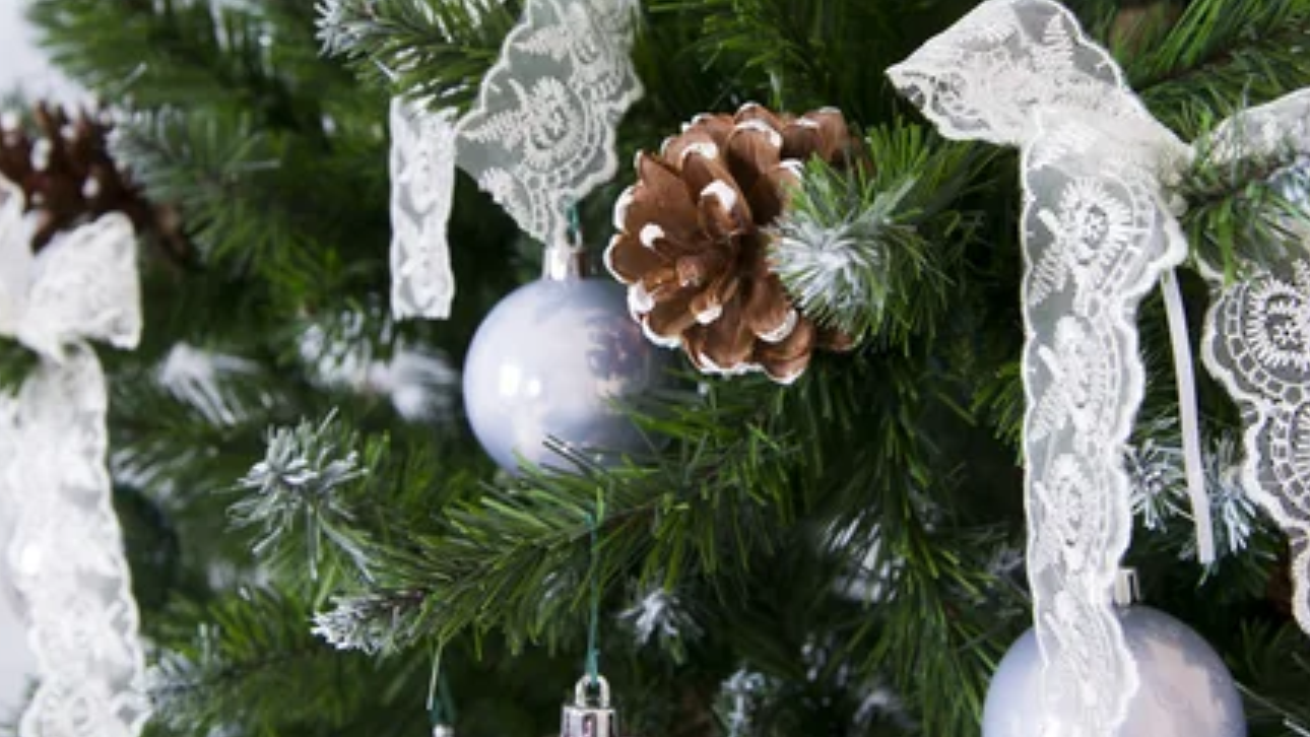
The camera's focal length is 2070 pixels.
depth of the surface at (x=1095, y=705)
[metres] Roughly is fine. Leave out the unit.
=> 0.43
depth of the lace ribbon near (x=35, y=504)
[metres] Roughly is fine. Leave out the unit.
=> 0.58
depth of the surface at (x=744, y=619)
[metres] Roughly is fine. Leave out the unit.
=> 0.57
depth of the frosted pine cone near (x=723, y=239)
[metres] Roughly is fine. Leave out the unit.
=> 0.46
